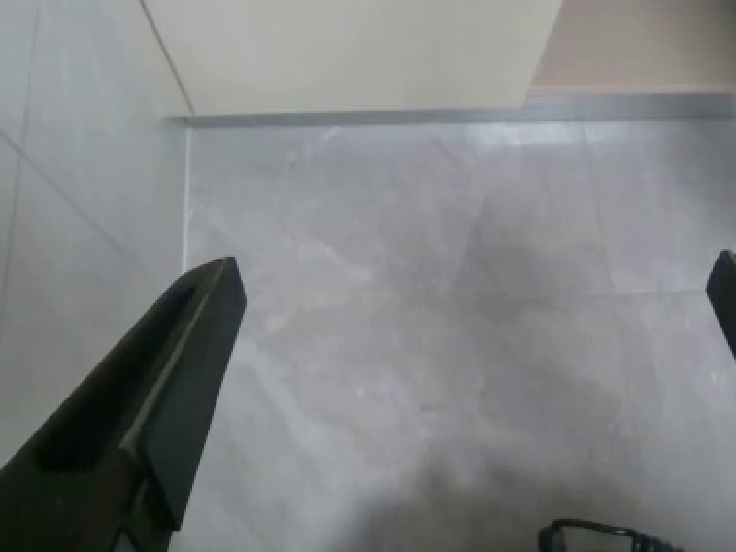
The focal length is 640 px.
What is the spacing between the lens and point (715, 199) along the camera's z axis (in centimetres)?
83.2

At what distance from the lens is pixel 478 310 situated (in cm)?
78.8

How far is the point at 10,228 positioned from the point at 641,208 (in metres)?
0.726

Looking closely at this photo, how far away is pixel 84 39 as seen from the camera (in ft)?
1.760

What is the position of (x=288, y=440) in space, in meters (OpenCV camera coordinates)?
(-0.089, 0.190, 0.736)

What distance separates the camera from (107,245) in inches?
22.58

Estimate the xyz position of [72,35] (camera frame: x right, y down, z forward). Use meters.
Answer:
(-0.224, -0.184, 0.516)

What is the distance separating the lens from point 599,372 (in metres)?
0.757

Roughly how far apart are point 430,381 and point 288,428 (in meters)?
0.175

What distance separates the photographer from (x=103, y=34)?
57.5 centimetres

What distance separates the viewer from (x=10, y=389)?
0.405m

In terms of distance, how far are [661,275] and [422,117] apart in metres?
0.379

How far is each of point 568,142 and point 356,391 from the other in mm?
444

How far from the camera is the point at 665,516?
27.75 inches

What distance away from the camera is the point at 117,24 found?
1.980ft

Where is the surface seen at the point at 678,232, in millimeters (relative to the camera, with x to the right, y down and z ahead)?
(423, -60, 819)

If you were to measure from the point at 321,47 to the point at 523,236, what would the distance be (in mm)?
350

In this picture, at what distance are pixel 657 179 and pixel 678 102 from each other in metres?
0.106
